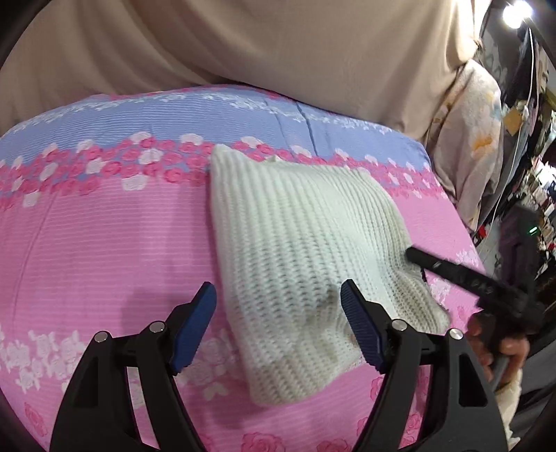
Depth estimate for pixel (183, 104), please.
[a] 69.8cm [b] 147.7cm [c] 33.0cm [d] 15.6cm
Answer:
[c] 33.0cm
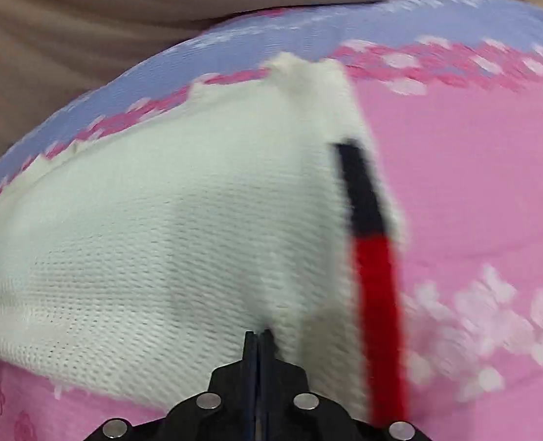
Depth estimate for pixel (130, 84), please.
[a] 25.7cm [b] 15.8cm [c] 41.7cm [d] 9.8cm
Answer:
[c] 41.7cm
